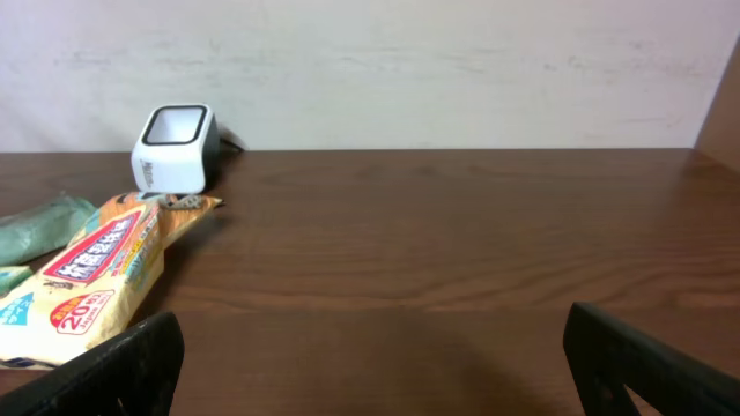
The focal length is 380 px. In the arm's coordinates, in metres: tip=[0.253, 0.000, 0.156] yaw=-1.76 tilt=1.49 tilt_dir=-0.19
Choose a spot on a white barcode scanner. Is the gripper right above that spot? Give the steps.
White barcode scanner: at (175, 147)
Going straight down, the gripper lands: below the picture
Gap right in the picture ≈ -0.240 m
Gap up in the picture ≈ 0.371 m
Picture right, in the arm's axes = (cos(yaw), sin(yaw)) = (cos(-1.76), sin(-1.76)) = (-0.188, -0.982)
Picture up, in the arm's axes = (-sin(yaw), cos(yaw)) = (0.982, -0.188)
Move = gap right * picture right + gap up * picture up = -0.240 * (-0.188, -0.982) + 0.371 * (0.982, -0.188) = (0.409, 0.166) m
Goal = tip + move = (0.253, 0.000) + (0.409, 0.166) = (0.662, 0.166) m
Length of the move = sqrt(0.409^2 + 0.166^2) = 0.441 m
Lined up (within 0.02 m)? 0.441 >= 0.02, so no
